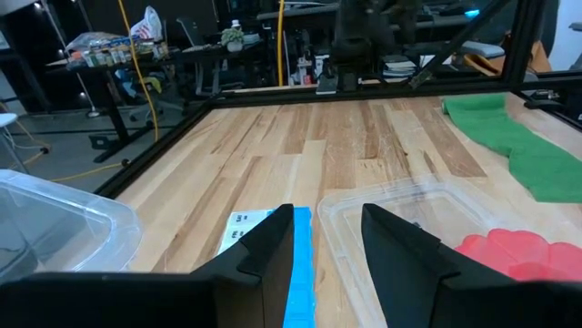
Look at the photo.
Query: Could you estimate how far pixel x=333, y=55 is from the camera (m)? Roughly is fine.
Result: 0.70
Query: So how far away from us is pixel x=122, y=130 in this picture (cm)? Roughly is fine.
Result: 320
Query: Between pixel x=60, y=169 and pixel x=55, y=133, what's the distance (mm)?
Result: 1338
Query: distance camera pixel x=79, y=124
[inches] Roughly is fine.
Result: 150
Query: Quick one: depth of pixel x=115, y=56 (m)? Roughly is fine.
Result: 2.29
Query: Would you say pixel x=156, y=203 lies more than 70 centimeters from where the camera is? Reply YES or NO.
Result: NO
